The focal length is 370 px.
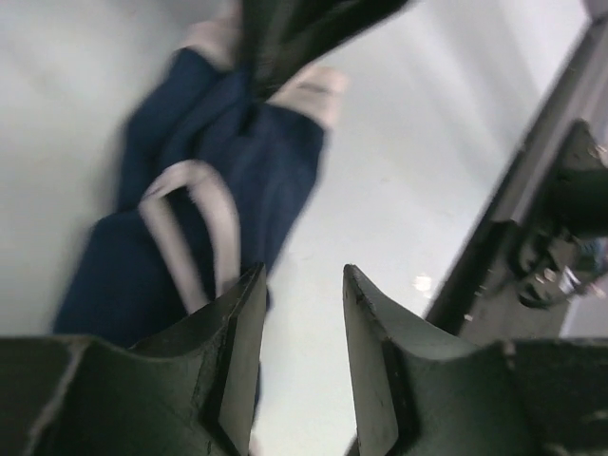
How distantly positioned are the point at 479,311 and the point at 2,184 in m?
0.288

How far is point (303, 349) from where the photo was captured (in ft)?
0.633

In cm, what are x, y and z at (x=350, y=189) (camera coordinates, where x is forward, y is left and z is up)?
(21.5, -2.5, 2.4)

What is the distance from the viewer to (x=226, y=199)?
0.459 ft

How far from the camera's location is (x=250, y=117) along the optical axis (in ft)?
0.548

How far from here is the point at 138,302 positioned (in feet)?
0.457

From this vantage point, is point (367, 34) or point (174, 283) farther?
point (367, 34)

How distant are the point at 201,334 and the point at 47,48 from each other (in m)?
0.130

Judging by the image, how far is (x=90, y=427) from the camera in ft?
0.126

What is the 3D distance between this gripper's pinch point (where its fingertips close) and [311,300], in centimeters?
5.2

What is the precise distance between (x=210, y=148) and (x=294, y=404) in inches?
5.19

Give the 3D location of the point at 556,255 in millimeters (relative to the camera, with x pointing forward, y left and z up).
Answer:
(323, -219, -21)

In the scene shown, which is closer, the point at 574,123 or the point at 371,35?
the point at 371,35

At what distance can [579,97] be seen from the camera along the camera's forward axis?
15.55 inches

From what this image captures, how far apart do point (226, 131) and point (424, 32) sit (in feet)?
0.603

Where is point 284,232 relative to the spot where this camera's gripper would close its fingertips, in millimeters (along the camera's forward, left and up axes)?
(27, 9, 17)

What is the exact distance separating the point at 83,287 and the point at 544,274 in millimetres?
336

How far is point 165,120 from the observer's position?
15.2 centimetres

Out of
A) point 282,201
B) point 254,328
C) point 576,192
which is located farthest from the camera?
point 576,192

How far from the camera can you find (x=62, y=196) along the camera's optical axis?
0.454ft

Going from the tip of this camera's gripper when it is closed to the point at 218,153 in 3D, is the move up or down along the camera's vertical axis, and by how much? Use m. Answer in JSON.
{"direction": "up", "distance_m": 0.050}

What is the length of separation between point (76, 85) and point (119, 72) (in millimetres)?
17

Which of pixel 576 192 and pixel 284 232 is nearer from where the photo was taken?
pixel 284 232

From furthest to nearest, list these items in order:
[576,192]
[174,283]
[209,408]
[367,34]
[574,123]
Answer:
1. [574,123]
2. [576,192]
3. [367,34]
4. [174,283]
5. [209,408]

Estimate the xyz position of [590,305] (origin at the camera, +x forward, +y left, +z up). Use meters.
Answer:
(0.378, -0.291, -0.077)

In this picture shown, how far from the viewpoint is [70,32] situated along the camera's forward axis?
5.61 inches

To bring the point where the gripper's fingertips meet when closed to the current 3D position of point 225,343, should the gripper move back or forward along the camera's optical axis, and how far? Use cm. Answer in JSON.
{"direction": "back", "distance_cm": 6.5}
